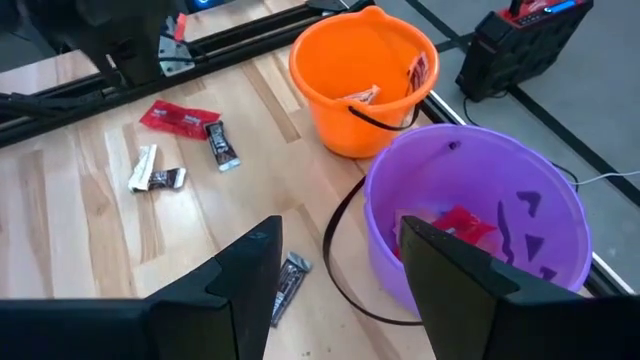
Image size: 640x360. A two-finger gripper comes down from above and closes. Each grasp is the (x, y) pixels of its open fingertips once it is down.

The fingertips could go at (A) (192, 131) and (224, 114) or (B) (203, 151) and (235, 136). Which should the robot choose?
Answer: B

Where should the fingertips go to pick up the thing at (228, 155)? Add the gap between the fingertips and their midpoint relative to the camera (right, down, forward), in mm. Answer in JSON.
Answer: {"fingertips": [[204, 148], [233, 136]], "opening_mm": 45, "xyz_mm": [-145, -52, 476]}

